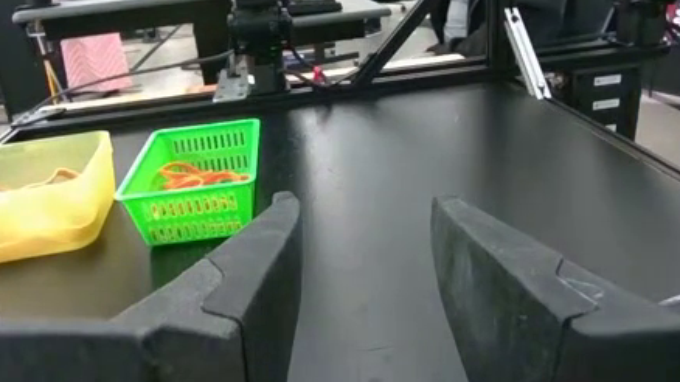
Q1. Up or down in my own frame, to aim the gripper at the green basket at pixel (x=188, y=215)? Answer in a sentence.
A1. The gripper should go down.

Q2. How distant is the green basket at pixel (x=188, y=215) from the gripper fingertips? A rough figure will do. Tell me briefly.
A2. approx 13 inches

